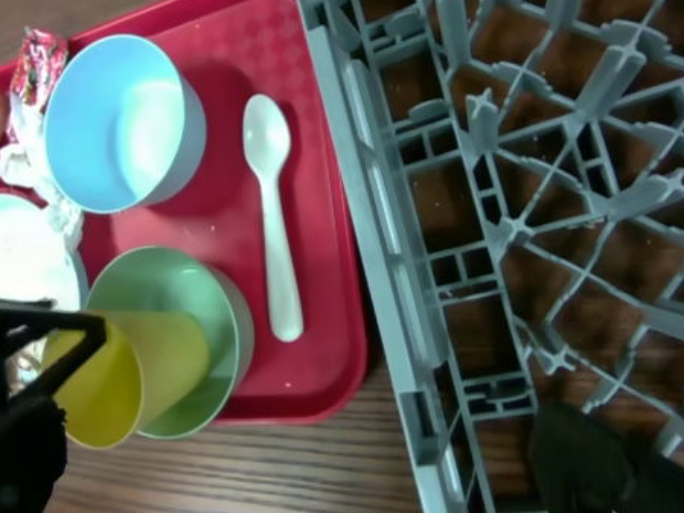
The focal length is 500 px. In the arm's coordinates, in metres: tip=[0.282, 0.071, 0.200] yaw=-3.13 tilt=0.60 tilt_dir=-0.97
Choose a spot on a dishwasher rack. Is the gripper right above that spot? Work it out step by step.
Dishwasher rack: at (546, 197)
Spot straight below the gripper: (395, 343)
Offset right in the picture ≈ 0.065 m
Offset up in the picture ≈ 0.067 m
Picture right, in the arm's axes = (cos(yaw), sin(yaw)) = (cos(-3.13), sin(-3.13)) = (-1.000, -0.012)
Picture up, in the arm's axes = (-sin(yaw), cos(yaw)) = (0.012, -1.000)
Move = offset right × picture right + offset up × picture up = 0.065 × (-1.000, -0.012) + 0.067 × (0.012, -1.000) = (-0.064, -0.068) m
Target = tip + move = (0.282, 0.071) + (-0.064, -0.068) = (0.218, 0.003) m
Length of the move = √((-0.064)² + (-0.068)²) = 0.093 m
Lined up (within 0.02 m)? 0.093 ≥ 0.02, so no
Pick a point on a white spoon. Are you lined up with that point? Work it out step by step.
White spoon: at (273, 227)
Spot straight below the gripper: (395, 343)
Offset right in the picture ≈ -0.092 m
Offset up in the picture ≈ 0.056 m
Picture right, in the arm's axes = (cos(yaw), sin(yaw)) = (cos(-3.13), sin(-3.13)) = (-1.000, -0.012)
Picture up, in the arm's axes = (-sin(yaw), cos(yaw)) = (0.012, -1.000)
Move = offset right × picture right + offset up × picture up = -0.092 × (-1.000, -0.012) + 0.056 × (0.012, -1.000) = (0.093, -0.055) m
Target = tip + move = (0.282, 0.071) + (0.093, -0.055) = (0.375, 0.016) m
Length of the move = √(0.093² + (-0.055)²) = 0.108 m
Lined up (within 0.02 m)? 0.108 ≥ 0.02, so no
